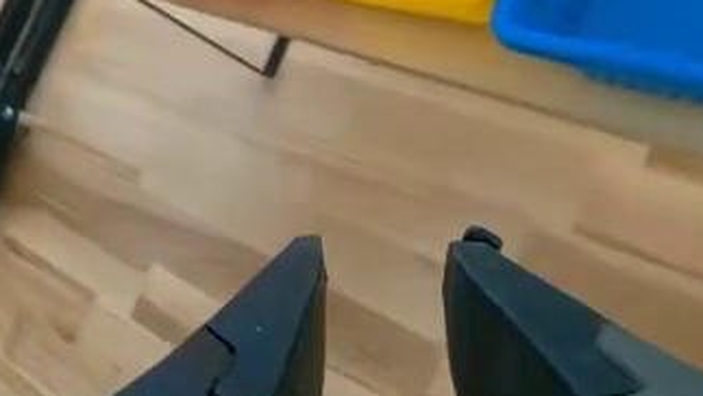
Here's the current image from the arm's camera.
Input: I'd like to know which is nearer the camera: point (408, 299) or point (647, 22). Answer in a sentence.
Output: Out of point (408, 299) and point (647, 22), closest to the camera is point (647, 22).
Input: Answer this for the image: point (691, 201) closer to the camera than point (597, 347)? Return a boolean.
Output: False
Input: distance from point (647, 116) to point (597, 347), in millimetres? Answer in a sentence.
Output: The segment joining point (647, 116) and point (597, 347) has a length of 201 mm.
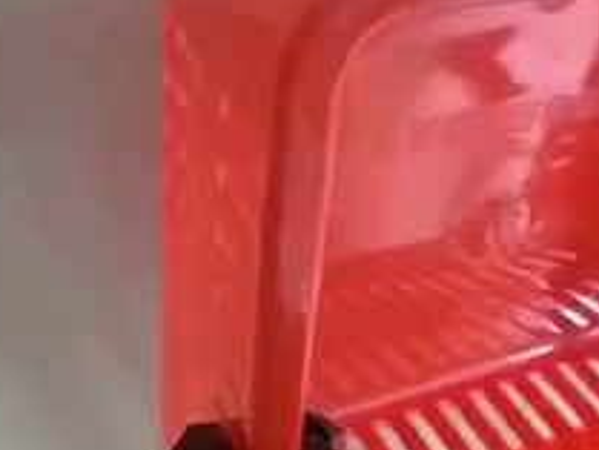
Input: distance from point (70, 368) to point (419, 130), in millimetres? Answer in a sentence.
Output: The segment joining point (70, 368) and point (419, 130) has a length of 81 mm.
